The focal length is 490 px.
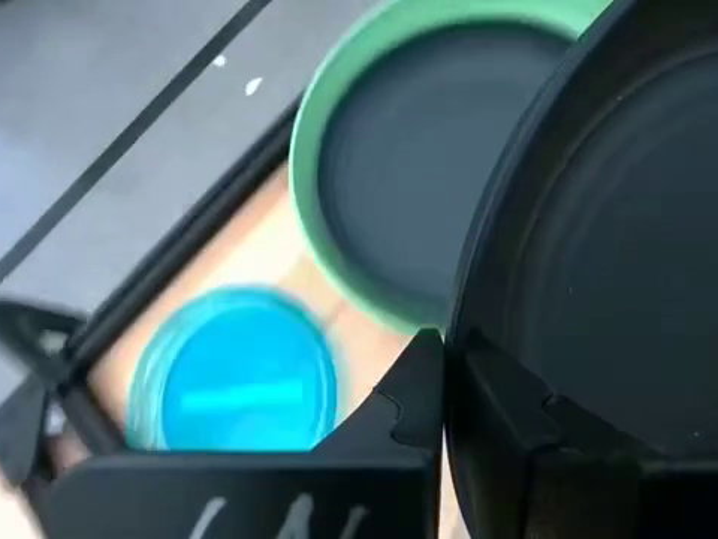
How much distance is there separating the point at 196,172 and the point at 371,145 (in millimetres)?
1286

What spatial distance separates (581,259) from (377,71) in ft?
0.806

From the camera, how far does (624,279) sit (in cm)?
11.8

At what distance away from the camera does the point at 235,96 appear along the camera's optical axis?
152.9 centimetres

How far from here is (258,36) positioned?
157.5 cm

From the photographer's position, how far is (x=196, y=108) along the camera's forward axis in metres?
1.563

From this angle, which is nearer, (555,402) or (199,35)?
(555,402)

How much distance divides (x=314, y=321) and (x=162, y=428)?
13.2cm

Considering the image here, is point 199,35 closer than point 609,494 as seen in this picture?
No

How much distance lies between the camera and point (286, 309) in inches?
13.74

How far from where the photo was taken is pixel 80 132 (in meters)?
1.682

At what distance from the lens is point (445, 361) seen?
8.7 cm

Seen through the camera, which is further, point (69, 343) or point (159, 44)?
point (159, 44)

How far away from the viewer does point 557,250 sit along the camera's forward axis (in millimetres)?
115

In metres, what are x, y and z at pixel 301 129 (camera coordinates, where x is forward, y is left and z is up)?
(0.323, 0.037, 0.092)

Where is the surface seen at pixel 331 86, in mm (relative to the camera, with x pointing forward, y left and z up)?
(329, 18, 123)

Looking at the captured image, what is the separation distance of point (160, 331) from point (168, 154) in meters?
1.319

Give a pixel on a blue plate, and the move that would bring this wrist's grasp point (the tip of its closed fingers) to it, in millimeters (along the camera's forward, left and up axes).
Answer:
(232, 373), offset (241, 108, -53)
